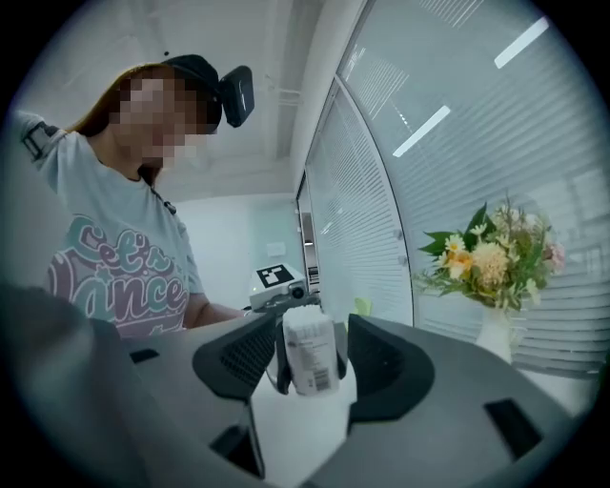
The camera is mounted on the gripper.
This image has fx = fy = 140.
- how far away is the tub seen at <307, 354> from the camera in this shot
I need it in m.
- Close to 0.082 metres.
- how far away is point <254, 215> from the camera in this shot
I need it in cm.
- Roughly 236.4 centimetres.
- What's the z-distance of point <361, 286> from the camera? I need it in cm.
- I'd say 75.2 centimetres.
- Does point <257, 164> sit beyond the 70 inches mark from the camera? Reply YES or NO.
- YES.
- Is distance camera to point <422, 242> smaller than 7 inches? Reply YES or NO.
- NO.
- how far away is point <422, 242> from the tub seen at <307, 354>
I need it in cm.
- Somewhere around 47.2 centimetres.
